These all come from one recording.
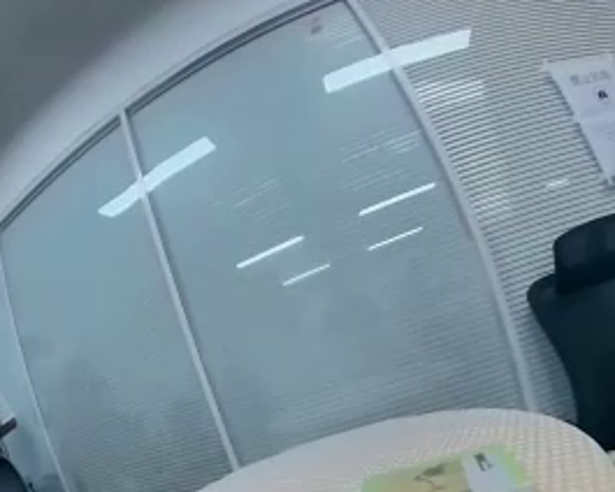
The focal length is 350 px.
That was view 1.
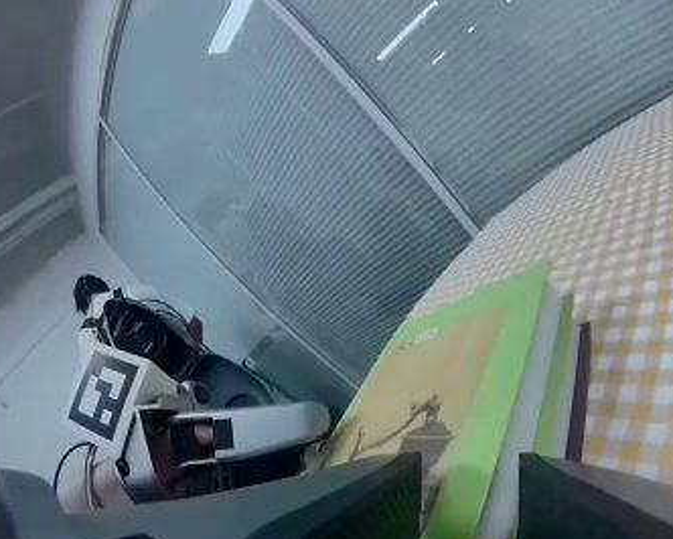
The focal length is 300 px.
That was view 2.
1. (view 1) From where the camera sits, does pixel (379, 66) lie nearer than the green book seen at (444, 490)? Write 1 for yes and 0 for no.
0
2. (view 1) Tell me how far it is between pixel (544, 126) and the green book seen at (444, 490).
126.7 cm
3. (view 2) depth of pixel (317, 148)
96.1 cm
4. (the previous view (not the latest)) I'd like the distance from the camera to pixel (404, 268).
117.4 cm
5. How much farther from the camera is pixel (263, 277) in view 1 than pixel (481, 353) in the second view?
114.6 cm
